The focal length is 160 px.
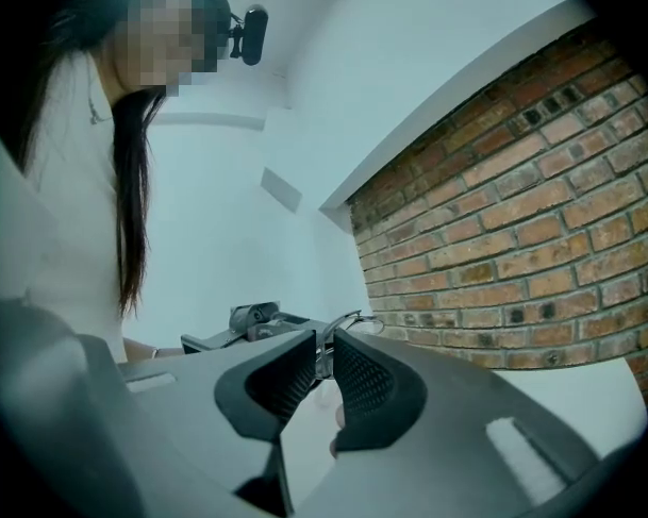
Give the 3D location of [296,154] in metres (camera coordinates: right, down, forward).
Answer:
(-0.150, -0.556, 0.754)

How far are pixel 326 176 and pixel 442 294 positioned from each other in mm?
592

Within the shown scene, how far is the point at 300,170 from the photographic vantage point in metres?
0.737

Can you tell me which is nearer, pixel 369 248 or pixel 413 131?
pixel 413 131

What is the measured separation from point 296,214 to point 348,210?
0.258 metres

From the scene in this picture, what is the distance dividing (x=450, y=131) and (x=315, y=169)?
545 millimetres

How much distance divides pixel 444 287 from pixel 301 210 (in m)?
0.619

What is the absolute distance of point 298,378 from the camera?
0.081 meters

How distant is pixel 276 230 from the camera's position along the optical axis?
0.645 meters

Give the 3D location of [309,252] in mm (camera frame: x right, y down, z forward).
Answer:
(-62, -26, 664)

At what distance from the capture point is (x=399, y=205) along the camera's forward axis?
510 millimetres

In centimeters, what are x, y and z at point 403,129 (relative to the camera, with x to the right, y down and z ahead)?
(21.9, -35.5, 33.5)

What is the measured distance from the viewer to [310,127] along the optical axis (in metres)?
0.680

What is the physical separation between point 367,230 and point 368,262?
137 millimetres

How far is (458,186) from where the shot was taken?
1.097ft

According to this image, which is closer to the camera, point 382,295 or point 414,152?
point 414,152

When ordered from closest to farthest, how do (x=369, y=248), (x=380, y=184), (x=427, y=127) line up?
1. (x=427, y=127)
2. (x=380, y=184)
3. (x=369, y=248)

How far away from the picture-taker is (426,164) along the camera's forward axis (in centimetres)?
40.2

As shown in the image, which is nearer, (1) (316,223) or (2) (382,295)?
(2) (382,295)

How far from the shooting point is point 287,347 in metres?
0.078

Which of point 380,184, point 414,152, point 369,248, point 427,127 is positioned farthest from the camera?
point 369,248

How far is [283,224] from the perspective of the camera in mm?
659

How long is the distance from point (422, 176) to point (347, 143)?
0.278 m
